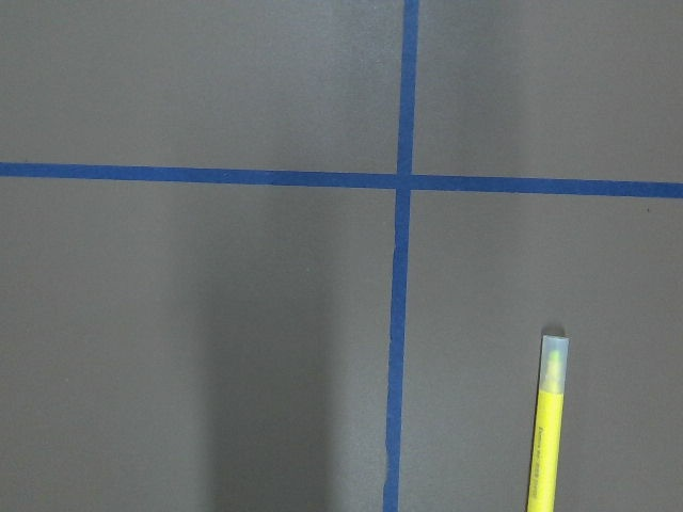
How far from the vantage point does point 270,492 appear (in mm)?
341

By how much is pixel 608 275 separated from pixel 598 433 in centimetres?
10.4

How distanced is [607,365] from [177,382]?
0.955 ft

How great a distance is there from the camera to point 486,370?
1.076 ft

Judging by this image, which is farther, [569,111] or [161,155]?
[161,155]

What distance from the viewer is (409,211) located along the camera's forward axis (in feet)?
1.090

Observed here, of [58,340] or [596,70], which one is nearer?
[596,70]

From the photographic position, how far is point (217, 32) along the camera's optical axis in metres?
0.344

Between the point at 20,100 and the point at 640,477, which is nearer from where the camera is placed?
the point at 640,477

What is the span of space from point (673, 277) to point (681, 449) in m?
0.112

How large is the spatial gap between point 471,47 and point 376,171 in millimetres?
103

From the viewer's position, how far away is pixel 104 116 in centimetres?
35.1

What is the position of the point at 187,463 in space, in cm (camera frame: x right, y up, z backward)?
(-10.9, -14.8, -34.7)

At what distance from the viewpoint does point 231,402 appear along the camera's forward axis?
1.128 ft

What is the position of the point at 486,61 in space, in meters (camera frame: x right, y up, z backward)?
(0.096, 0.128, -0.327)

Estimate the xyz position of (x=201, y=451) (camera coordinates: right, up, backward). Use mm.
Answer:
(-99, -139, -346)

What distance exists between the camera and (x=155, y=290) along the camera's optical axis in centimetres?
34.8

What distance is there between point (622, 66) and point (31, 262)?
429mm

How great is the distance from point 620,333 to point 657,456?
0.083m

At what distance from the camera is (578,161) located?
32.2 centimetres

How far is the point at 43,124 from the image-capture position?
35.5 cm
